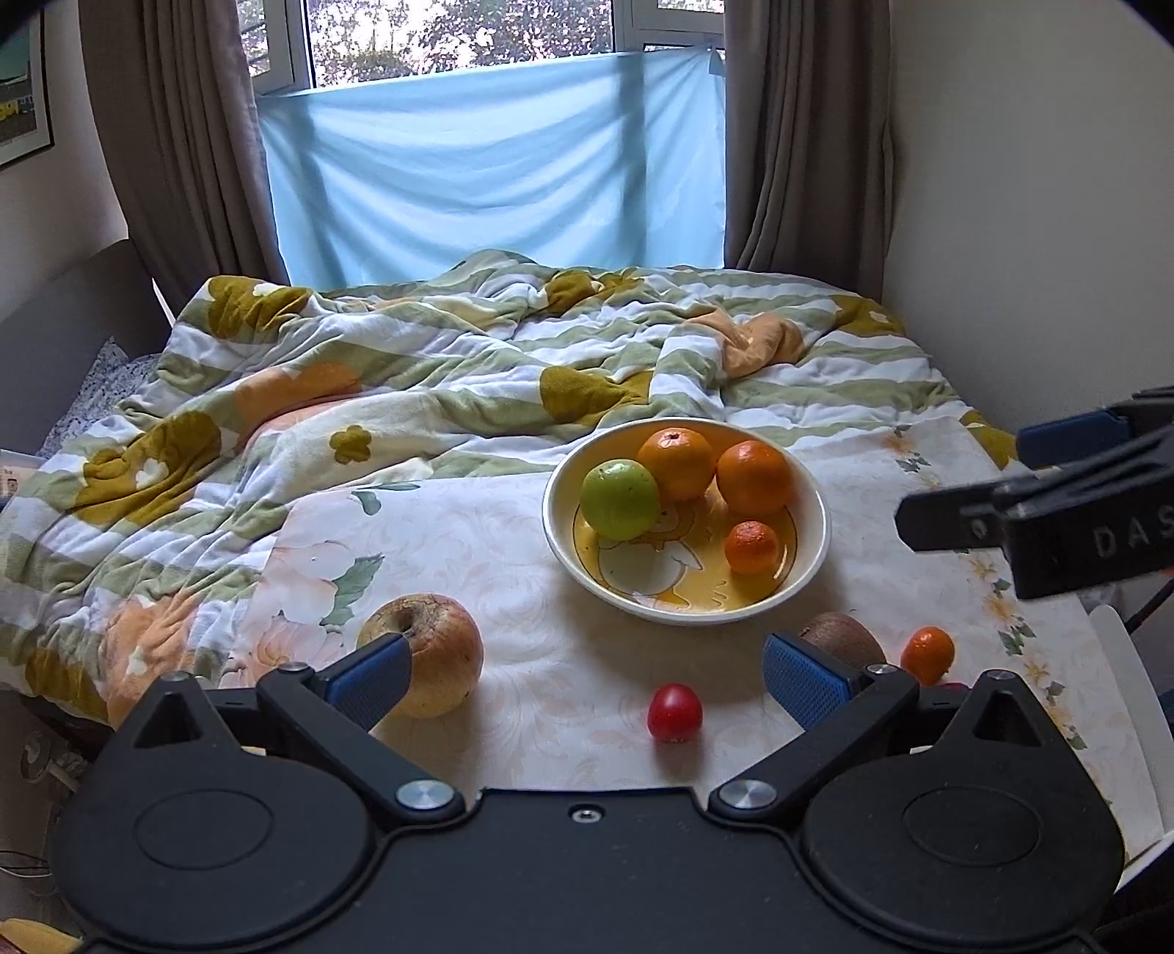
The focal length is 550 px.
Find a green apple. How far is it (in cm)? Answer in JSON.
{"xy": [617, 498], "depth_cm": 35.6}
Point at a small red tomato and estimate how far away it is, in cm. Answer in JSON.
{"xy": [674, 710], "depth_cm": 27.3}
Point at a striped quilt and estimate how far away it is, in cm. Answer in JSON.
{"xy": [136, 544], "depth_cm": 65.0}
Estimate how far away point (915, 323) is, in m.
1.142
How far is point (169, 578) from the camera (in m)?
0.626
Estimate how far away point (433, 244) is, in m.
1.401
